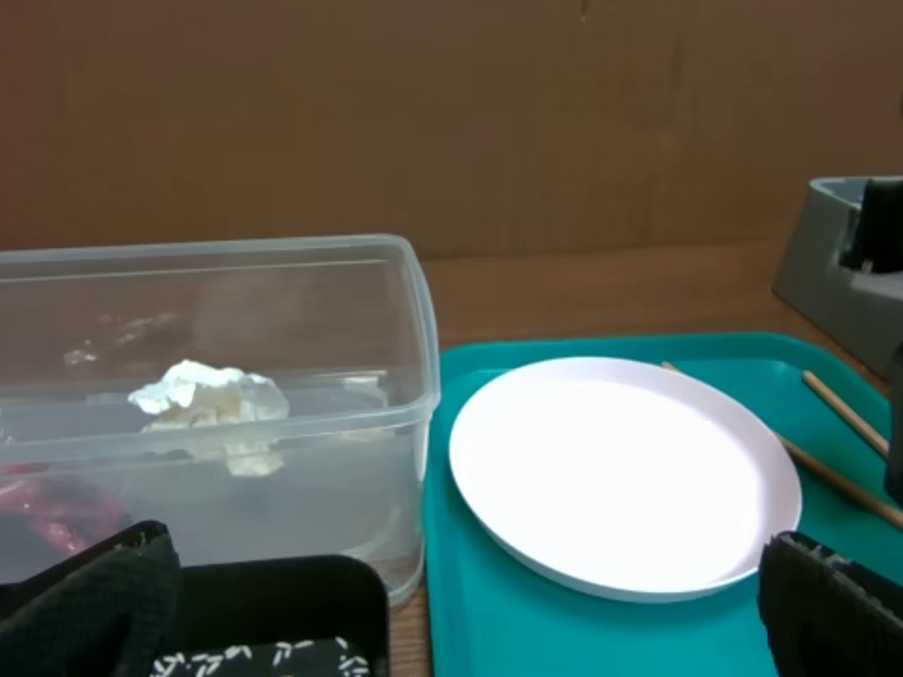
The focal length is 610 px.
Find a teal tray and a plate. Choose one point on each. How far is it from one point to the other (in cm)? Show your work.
Teal tray: at (518, 627), depth: about 26.6 cm
Plate: at (627, 480), depth: about 33.9 cm
Difference across the image: about 8.1 cm
Depth difference = 33.9 - 26.6 = 7.3 cm
Distance = sqrt(difference across the image^2 + depth difference^2) = sqrt(8.1^2 + 7.3^2) = 10.9 cm
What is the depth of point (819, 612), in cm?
8.0
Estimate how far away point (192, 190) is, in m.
0.554
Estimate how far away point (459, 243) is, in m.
0.618
